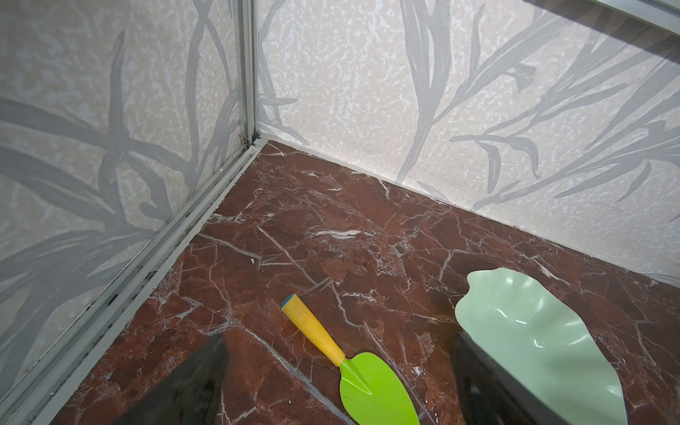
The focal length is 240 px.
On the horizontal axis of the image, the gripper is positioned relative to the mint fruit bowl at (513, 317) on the left.
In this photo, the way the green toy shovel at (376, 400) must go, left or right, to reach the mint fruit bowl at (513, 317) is right.
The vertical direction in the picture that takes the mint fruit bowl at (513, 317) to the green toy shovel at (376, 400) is down.
